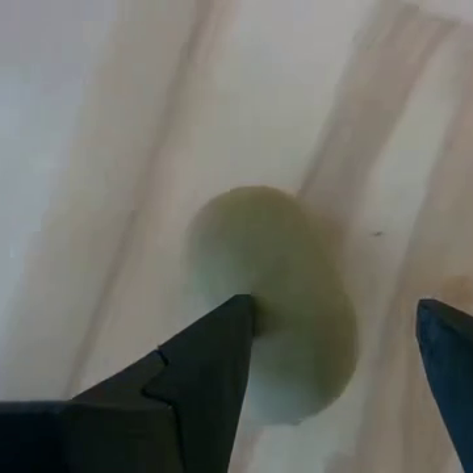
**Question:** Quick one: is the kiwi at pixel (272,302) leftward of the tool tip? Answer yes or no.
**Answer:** yes

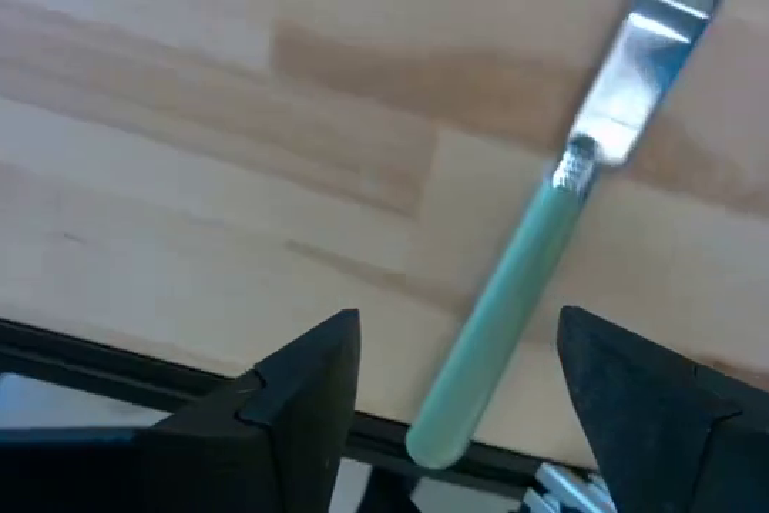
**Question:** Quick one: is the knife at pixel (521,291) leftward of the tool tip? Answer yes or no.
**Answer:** no

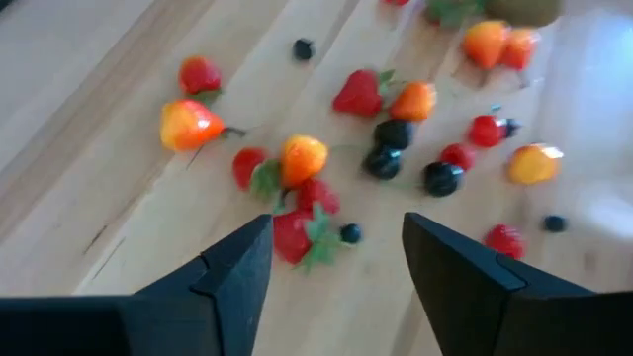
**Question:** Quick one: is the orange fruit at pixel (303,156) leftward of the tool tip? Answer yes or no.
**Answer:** yes

